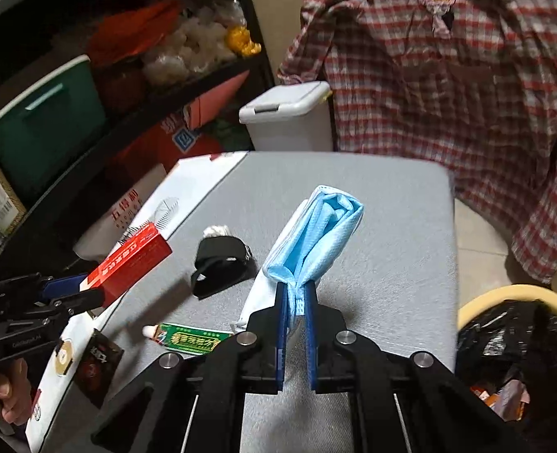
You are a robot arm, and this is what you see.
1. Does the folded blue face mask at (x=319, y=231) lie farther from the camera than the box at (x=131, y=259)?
no
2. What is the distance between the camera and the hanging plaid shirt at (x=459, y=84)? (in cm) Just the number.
40.9
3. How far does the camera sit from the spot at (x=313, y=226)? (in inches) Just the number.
4.8
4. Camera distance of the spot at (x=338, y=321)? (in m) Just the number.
0.085
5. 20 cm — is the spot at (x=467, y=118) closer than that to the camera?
no
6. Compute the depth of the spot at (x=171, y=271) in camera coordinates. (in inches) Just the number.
11.5
